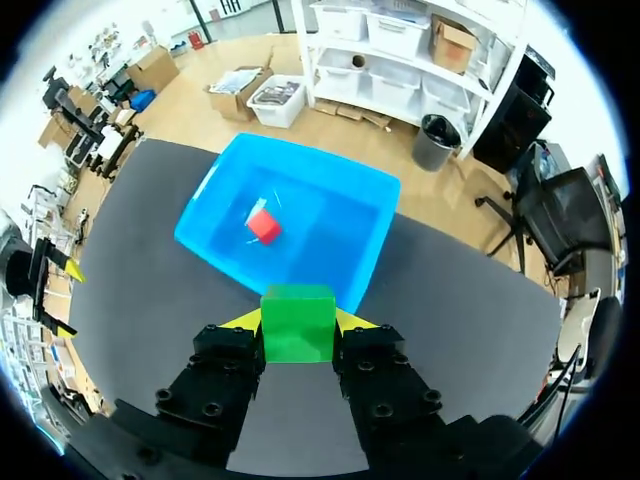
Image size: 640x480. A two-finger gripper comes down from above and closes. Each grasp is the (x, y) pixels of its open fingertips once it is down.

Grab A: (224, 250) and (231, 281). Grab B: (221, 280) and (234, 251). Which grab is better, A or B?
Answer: B

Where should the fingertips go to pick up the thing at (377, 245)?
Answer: [[243, 291], [255, 265]]

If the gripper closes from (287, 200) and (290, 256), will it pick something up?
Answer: No

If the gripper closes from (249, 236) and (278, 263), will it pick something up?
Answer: No

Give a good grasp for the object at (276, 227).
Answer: [[253, 243], [281, 216]]

